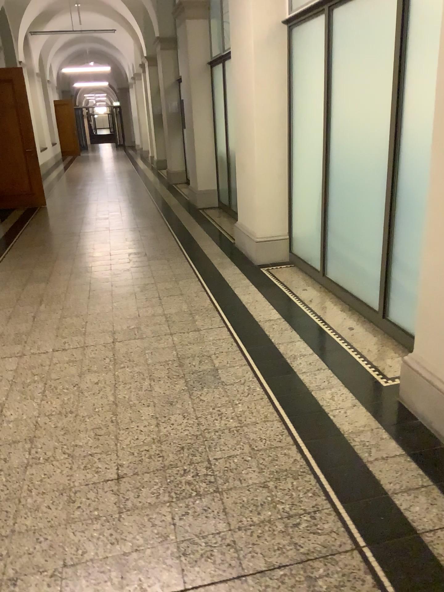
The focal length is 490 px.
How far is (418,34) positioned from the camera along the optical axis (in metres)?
2.61

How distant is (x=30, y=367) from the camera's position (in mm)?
3137

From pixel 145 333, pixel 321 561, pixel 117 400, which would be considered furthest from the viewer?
pixel 145 333

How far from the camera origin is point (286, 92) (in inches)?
181

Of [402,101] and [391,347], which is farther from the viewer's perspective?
[391,347]

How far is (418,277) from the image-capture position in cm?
235

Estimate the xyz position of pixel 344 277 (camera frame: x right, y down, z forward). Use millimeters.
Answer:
(976, -134, 3947)

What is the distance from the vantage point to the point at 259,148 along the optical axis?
186 inches

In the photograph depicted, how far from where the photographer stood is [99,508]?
6.42 ft

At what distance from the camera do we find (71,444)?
2359 mm

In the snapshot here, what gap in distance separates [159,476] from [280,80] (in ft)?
11.9

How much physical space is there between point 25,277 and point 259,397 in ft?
10.5

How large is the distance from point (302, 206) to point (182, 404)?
9.05ft

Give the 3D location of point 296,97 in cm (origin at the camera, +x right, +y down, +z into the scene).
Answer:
(69, -185, 463)

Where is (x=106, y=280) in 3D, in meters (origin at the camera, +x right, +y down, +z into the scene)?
(-1.11, -0.14, 4.68)

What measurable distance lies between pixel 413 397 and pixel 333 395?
1.38ft

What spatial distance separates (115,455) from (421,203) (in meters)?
1.99

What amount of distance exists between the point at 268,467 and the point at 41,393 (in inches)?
56.2

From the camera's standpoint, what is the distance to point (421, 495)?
1.93m

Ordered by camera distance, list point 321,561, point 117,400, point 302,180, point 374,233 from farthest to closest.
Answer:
point 302,180
point 374,233
point 117,400
point 321,561

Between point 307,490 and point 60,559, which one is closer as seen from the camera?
point 60,559

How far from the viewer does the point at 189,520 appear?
1.88 meters

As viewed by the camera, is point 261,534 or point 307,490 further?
point 307,490
